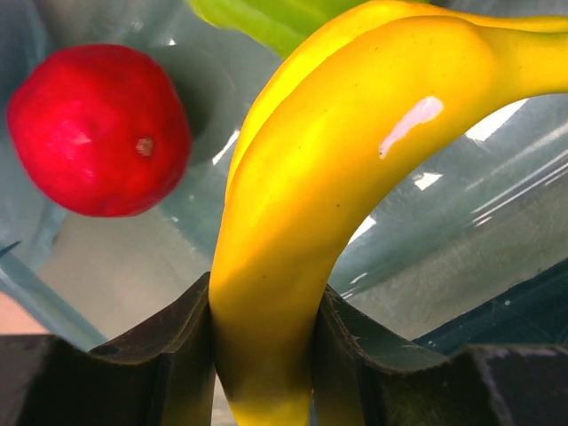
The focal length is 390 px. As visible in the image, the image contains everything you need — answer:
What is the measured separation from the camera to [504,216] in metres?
0.192

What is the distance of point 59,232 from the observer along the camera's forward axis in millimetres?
256

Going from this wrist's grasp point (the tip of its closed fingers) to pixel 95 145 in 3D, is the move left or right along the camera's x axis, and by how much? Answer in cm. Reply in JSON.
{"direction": "left", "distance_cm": 6.4}

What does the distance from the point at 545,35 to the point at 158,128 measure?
12.6 centimetres

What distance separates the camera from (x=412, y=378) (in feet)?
0.143

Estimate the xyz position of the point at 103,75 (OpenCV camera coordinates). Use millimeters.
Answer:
(-68, -52, 143)

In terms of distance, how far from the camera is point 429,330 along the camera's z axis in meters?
0.227

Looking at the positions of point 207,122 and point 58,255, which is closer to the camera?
point 207,122

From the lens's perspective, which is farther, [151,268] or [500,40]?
[151,268]

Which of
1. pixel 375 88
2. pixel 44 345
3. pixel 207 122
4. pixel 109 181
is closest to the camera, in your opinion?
pixel 44 345

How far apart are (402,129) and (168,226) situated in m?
0.184

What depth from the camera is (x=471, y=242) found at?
0.201 meters

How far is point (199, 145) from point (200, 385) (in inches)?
5.60

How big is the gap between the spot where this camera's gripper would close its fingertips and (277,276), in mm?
59

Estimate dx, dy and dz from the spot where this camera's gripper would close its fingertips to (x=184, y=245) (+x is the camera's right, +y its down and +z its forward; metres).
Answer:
(-0.055, -0.008, 0.090)

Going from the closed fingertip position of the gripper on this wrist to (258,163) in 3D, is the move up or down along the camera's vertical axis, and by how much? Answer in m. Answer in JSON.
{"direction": "up", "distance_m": 0.039}

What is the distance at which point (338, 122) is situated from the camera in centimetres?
7.8

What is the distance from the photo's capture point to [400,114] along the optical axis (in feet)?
0.254

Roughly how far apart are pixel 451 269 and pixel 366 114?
0.519ft

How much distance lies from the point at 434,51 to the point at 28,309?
186 mm

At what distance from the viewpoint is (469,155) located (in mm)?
185

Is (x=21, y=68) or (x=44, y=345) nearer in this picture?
(x=44, y=345)

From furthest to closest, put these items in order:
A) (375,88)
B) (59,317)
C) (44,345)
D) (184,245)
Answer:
(184,245) > (59,317) > (375,88) > (44,345)

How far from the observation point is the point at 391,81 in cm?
7.6

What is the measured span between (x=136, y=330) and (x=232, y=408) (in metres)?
0.049

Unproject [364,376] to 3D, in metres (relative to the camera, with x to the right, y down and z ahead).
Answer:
(0.013, 0.026, 0.062)

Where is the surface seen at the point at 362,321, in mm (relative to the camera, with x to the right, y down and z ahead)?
(19, 27, 96)
